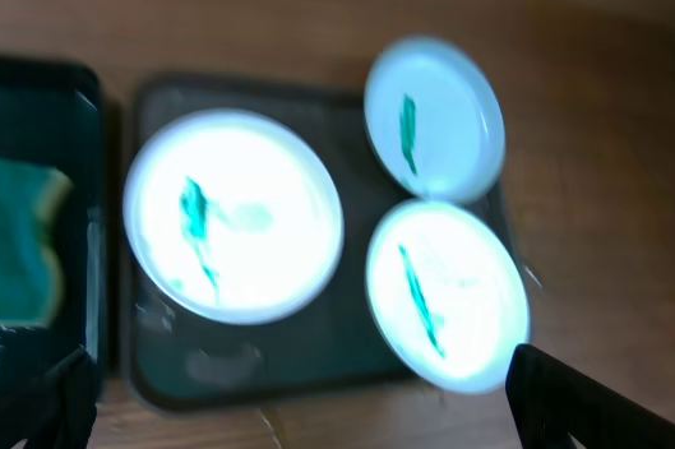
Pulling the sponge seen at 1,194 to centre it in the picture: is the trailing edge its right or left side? left
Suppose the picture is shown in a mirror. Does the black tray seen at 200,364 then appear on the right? yes
